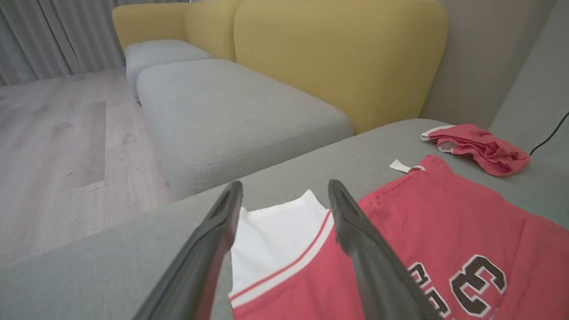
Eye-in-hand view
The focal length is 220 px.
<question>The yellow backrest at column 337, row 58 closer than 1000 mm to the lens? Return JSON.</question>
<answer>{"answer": true}</answer>
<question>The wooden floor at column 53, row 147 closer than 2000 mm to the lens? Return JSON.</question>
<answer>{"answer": true}</answer>
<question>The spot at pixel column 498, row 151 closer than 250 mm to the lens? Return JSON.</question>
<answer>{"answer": false}</answer>
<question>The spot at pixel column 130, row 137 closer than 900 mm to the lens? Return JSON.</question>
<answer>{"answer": false}</answer>
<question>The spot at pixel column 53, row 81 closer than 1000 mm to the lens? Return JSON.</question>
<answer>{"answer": false}</answer>
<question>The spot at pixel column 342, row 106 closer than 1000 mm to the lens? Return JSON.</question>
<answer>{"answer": true}</answer>
